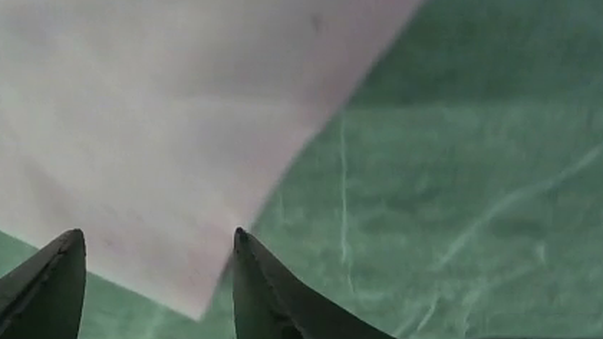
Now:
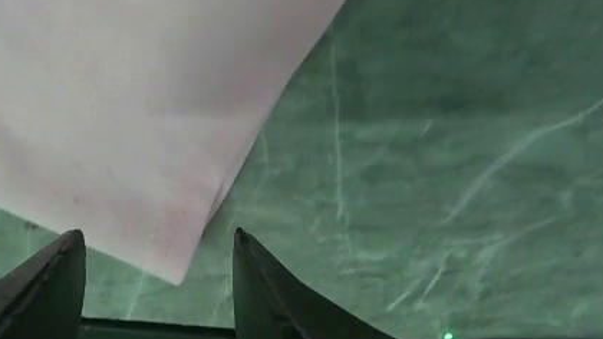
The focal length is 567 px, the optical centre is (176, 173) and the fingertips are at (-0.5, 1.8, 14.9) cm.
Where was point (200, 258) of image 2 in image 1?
[217, 296]
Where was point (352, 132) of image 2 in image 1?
[357, 191]
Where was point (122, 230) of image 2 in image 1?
[148, 270]
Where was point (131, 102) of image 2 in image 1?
[164, 158]
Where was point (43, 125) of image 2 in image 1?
[83, 176]
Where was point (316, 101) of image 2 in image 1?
[327, 164]
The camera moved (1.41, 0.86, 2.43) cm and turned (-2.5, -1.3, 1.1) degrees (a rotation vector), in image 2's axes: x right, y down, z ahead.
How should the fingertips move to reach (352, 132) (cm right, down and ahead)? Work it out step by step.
In image 1: (357, 191)
Lens distortion: small
Corrected for the turn = (357, 191) rotated by (2.5, 1.3, -1.1) degrees = (371, 163)
Parallax in y = 163 − 132 = 31 px
Pixels from centre = 163 − 173 = -10 px
Depth = (focal length × move down − pixels from centre × move ahead) / parallax = (567 × 0.86 − (-10) × 2.43) / 31 = (487.62 − (-24.3)) / 31 = 511.92 / 31 = 16.5 cm
Right of the camera = (x − centre x) × depth / focal length = (352 − 176) × 16.5 / 567 = 5.1 cm
Down from the camera = (y − centre y) × depth / focal length = (132 − 173) × 16.5 / 567 = -1.2 cm
Offset = (right, down, depth) − fingertips = (5.1, -1.2, 16.5) − (-0.5, 1.8, 14.9) = (5.6, -3.0, 1.6) cm
Between the fingers? no
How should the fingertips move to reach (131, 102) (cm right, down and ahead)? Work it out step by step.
In image 1: (164, 158)
Lens distortion: small
Corrected for the turn = (164, 158) rotated by (2.5, 1.3, -1.1) degrees = (176, 133)
Parallax in x = 176 − 131 = 45 px
Pixels from centre = 176 − 176 = 0 px
Depth = (focal length × move right − pixels from centre × move ahead) / parallax = (567 × 1.41 − 0 × 2.43) / 45 = (799.47 − 0) / 45 = 799.47 / 45 = 17.8 cm
Right of the camera = (x − centre x) × depth / focal length = (131 − 176) × 17.8 / 567 = -1.4 cm
Down from the camera = (y − centre y) × depth / focal length = (102 − 173) × 17.8 / 567 = -2.2 cm
Offset = (right, down, depth) − fingertips = (-1.4, -2.2, 17.8) − (-0.5, 1.8, 14.9) = (-0.9, -4.0, 2.9) cm
Between the fingers? no
